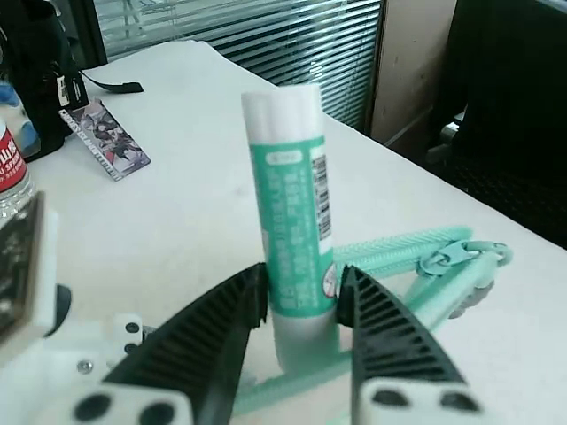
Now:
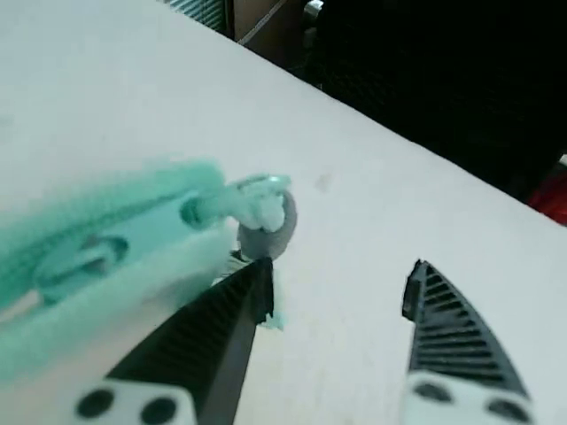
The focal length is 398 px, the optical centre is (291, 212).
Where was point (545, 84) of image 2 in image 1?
out of view
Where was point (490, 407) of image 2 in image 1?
on the gripper
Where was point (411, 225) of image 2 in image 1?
out of view
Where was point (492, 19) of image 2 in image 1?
out of view
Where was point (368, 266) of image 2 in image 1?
[524, 309]
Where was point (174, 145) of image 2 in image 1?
[360, 188]
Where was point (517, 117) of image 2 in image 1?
out of view
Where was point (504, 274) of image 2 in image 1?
out of view
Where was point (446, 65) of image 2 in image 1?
out of view
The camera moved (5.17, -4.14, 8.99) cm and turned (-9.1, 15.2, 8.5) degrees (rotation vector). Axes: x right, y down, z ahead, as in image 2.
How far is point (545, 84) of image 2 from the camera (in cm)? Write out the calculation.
In image 1: out of view, so can't triangulate
Estimated depth ≈ 47.0 cm
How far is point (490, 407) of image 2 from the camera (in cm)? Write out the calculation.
In image 1: it moves with the camera, so can't triangulate
Estimated depth ≈ 7.8 cm
